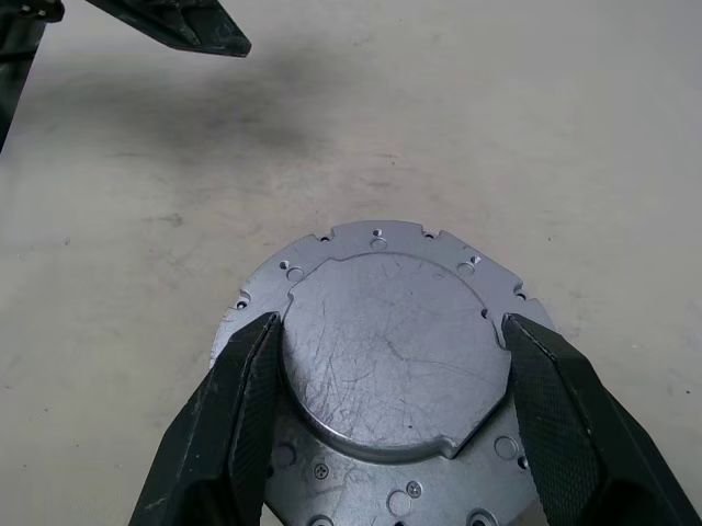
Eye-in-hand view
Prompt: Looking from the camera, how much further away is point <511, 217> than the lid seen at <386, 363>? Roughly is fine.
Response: 8 cm.

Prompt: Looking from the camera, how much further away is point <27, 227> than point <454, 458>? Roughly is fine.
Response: 9 cm.

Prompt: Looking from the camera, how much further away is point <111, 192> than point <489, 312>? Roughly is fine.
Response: 9 cm.

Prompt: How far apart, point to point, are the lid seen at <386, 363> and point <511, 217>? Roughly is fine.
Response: 11 cm.

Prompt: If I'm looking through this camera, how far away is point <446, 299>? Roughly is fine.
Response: 10 cm.

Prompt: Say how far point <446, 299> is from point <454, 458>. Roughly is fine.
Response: 4 cm.

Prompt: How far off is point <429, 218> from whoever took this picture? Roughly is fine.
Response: 18 cm.

